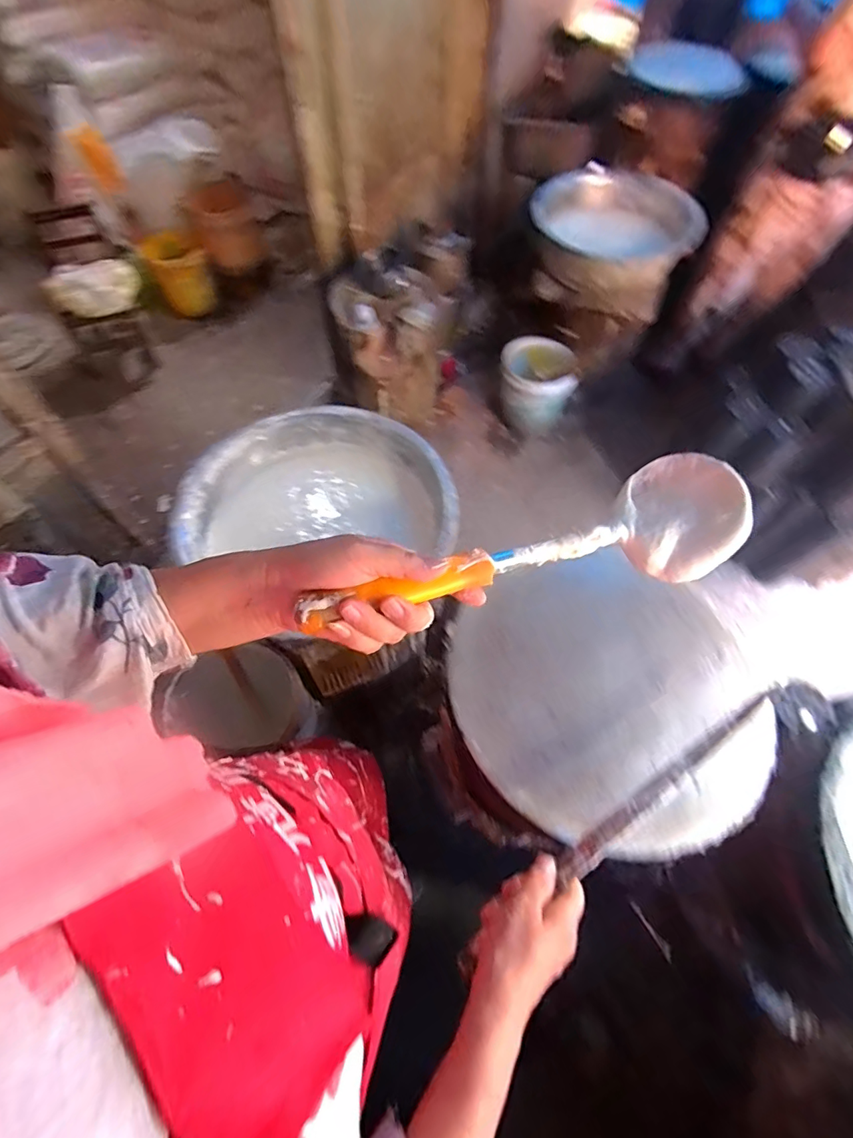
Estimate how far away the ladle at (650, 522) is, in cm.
36.5
